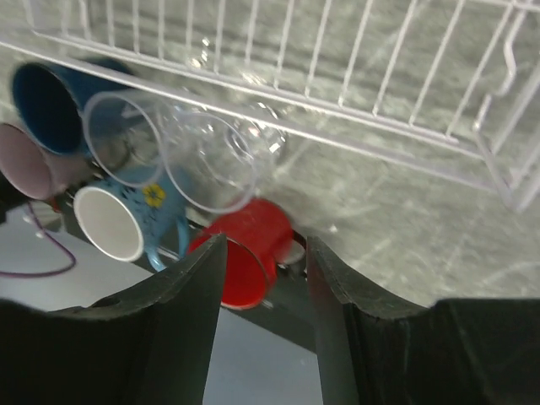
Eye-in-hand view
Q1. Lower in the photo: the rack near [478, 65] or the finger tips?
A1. the finger tips

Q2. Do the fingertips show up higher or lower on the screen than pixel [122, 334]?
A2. higher

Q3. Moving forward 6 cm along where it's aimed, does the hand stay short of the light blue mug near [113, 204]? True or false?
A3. true

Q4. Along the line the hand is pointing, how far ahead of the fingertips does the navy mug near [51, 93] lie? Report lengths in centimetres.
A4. 21.6

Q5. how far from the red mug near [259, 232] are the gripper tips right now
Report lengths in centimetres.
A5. 16.5

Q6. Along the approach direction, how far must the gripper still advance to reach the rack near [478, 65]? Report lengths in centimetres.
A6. 15.0

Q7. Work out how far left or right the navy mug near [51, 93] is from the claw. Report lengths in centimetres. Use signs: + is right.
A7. -22.6

